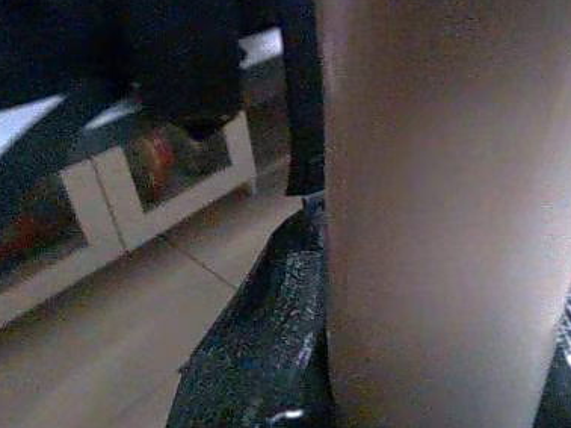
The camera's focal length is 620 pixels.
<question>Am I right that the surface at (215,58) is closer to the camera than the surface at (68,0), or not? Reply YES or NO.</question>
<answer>YES</answer>
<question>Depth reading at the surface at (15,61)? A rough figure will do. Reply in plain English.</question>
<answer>The photo places the surface at (15,61) at a depth of 310 millimeters.</answer>
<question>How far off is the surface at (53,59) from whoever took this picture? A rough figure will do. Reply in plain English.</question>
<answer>The surface at (53,59) has a depth from the camera of 312 millimeters.</answer>
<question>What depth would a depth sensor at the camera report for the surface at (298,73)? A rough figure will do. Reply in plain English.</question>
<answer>The camera is separated from the surface at (298,73) by 295 millimeters.</answer>
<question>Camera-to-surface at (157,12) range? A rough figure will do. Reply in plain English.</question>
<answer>The surface at (157,12) has a depth from the camera of 240 millimeters.</answer>
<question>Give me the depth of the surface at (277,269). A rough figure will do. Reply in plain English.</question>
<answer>The depth at the surface at (277,269) is 68 millimeters.</answer>
